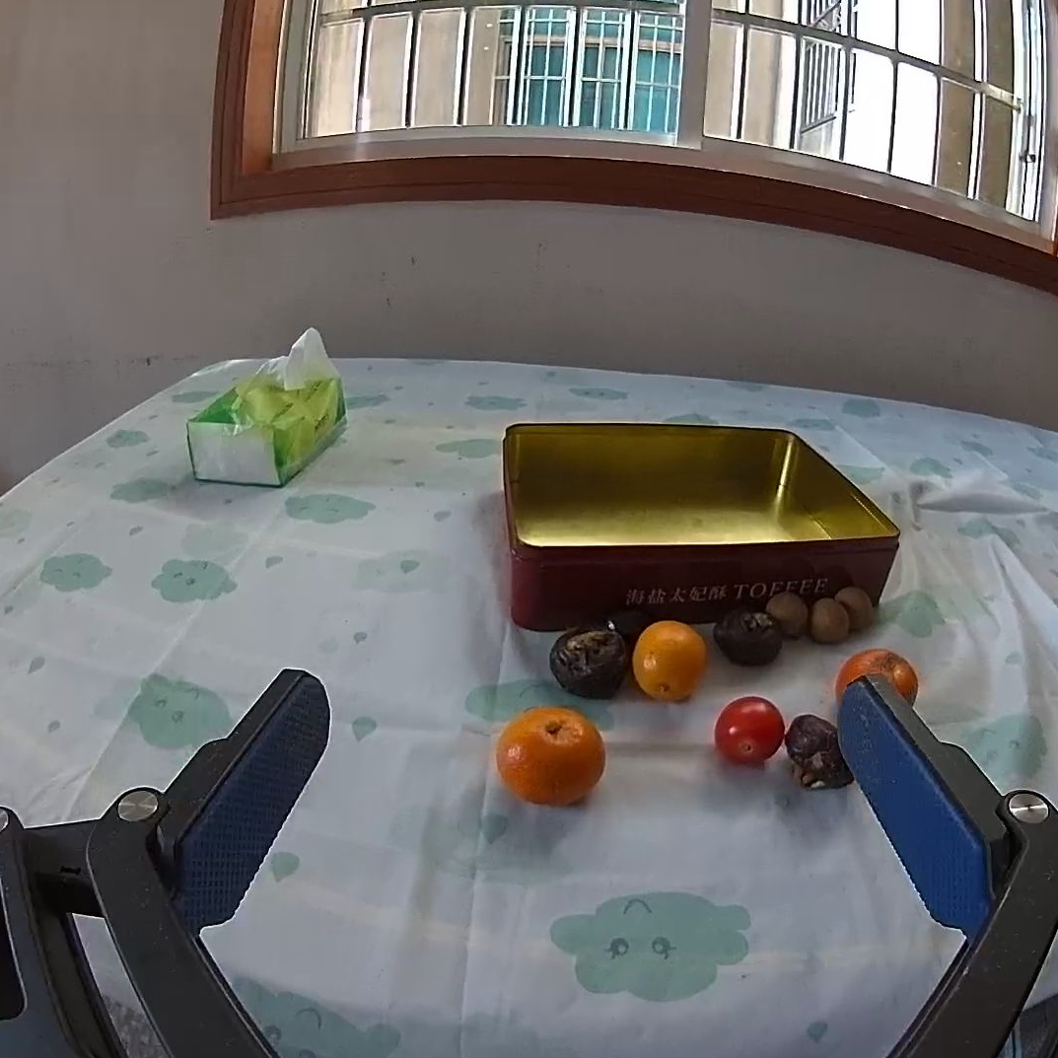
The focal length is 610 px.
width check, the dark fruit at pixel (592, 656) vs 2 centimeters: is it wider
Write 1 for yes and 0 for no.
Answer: 1
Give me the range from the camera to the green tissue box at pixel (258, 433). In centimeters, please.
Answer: ~42.4 centimeters
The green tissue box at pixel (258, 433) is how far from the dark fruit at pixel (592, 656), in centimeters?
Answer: ~32.2 centimeters
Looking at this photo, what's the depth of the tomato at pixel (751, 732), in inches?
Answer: ~9.2 inches
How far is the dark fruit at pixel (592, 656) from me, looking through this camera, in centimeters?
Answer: ~27.5 centimeters
